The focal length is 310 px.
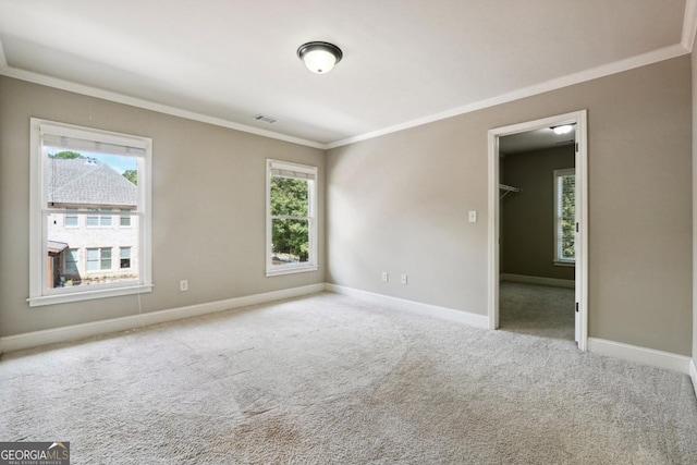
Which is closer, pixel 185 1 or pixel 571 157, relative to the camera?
pixel 185 1

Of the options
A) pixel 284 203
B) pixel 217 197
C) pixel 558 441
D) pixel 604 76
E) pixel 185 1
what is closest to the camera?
pixel 558 441

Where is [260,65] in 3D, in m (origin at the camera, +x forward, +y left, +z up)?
(2.75, 0.77, 1.46)

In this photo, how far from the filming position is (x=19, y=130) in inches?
111

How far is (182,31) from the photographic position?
2252 millimetres

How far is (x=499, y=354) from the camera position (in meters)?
2.77

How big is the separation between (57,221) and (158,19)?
2.25 m

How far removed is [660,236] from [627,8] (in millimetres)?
1707

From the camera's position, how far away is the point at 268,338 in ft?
10.4

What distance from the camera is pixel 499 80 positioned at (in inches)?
118

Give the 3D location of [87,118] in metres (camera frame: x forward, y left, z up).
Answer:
(3.17, 2.63, 1.15)

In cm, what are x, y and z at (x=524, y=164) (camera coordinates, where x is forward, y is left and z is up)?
(629, -352, 135)

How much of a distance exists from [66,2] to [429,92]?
9.57 feet

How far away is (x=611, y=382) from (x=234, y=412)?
260 centimetres

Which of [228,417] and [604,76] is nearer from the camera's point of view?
[228,417]

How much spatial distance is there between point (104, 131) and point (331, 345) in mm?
3198

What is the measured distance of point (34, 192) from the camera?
290cm

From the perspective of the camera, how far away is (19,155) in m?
2.83

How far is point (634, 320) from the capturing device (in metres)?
2.62

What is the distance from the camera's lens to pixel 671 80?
248cm

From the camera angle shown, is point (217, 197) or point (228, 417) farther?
point (217, 197)

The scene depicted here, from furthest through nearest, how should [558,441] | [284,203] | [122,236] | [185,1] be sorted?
[284,203]
[122,236]
[185,1]
[558,441]

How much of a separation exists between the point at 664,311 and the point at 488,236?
4.93ft
